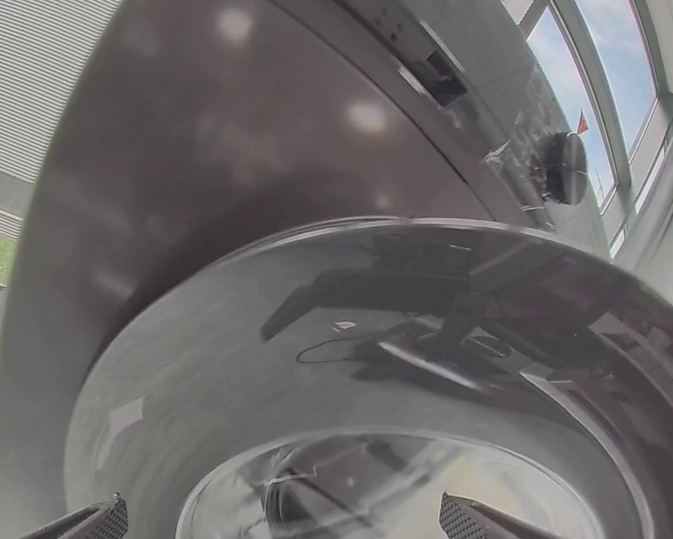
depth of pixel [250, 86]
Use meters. 0.148 m or so.
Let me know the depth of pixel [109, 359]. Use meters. It's about 0.142 m away.
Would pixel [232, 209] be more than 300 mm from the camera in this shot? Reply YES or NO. NO
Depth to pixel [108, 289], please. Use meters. The depth is 0.151 m.
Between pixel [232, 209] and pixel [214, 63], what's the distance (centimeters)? 7.1 cm
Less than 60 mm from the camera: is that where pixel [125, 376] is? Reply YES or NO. NO
